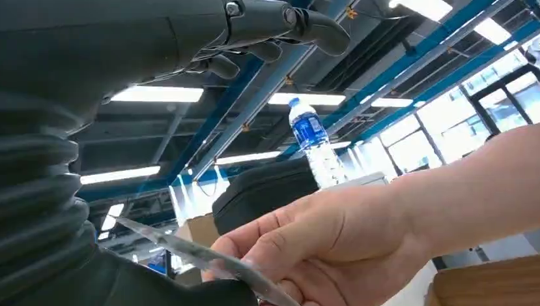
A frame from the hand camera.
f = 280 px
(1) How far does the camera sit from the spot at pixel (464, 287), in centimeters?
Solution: 16.3
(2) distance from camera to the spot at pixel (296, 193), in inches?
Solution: 25.5
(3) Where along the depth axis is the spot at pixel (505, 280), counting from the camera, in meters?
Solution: 0.145
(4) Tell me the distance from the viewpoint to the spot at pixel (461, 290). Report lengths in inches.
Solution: 6.5
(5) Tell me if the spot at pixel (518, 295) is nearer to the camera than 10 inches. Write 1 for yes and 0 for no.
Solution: 1
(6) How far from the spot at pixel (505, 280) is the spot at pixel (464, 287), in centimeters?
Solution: 2.4
